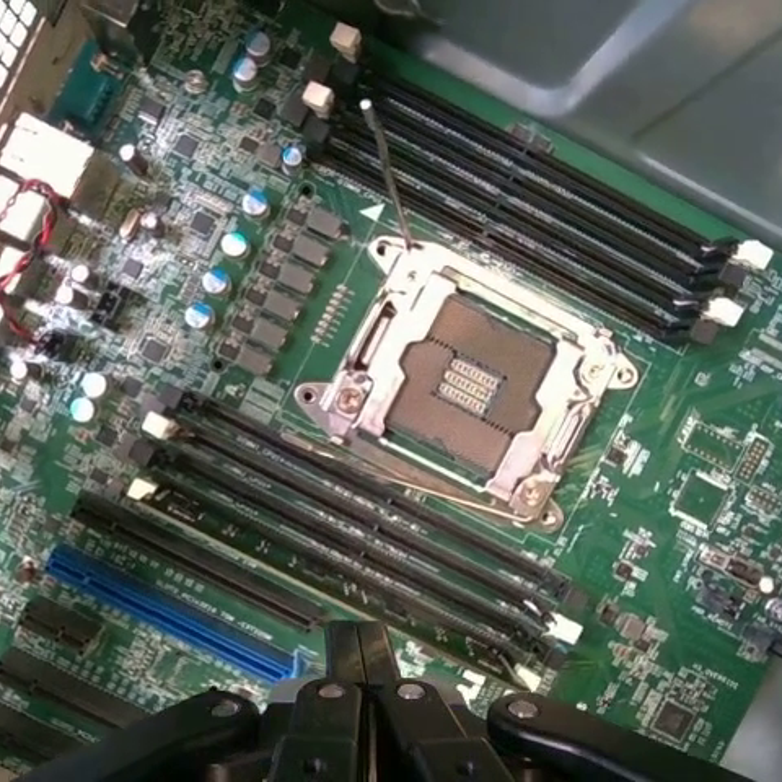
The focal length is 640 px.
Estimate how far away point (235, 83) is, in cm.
21.8
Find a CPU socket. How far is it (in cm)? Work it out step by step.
Position in the image: (466, 390)
Edges: (361, 327), (578, 439)
Size in pixels = sqrt((578 - 361)**2 + (439 - 327)**2) = 244 px
Physical size ~ 8.4 cm
Distance from the camera = focal length * physical size / size in pixels = 640 * 8.4 / 244 = 22.0 cm
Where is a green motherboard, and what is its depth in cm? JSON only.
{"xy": [685, 546], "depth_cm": 22.5}
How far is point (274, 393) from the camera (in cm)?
22.2
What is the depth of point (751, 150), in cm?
18.4
